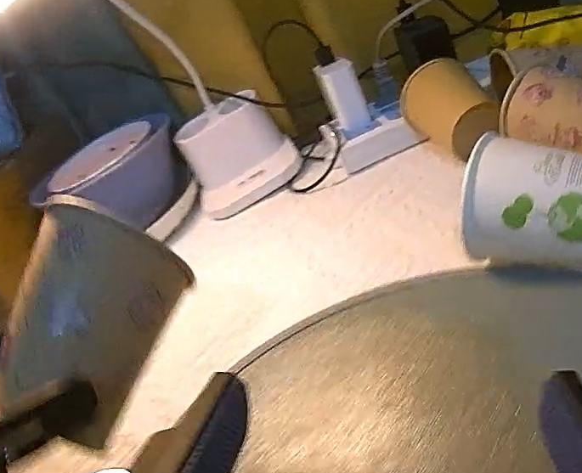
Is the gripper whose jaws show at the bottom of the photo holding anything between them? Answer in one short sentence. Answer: No, there is nothing between its two jaws.
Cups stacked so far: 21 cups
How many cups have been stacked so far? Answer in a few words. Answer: 21 cups
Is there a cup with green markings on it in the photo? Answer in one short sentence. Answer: Yes, a white cup with green markings lies on the right.
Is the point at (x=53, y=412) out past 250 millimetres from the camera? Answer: Nope
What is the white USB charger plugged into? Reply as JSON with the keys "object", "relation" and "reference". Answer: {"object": "white USB charger", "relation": "plugged into", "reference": "power strip"}
